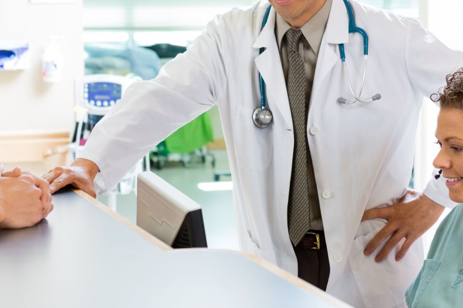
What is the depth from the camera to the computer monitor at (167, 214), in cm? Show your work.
Edge pixels: (136, 194), (206, 241)
True size across the line of sight ≈ 14.6 cm
Apparent size = √((206 - 136)² + (241 - 194)²) = 84 px
Focal length ≈ 790 px
Depth = focal length × true size / apparent size = 790 × 14.6 / 84 = 137.3 cm
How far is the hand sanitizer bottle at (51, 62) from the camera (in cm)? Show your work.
Edge pixels: (53, 36), (51, 82)
True size across the line of sight ≈ 22.3 cm
Apparent size = √((53 - 51)² + (82 - 36)²) = 46 px
Depth = focal length × true size / apparent size = 790 × 22.3 / 46 = 383.0 cm
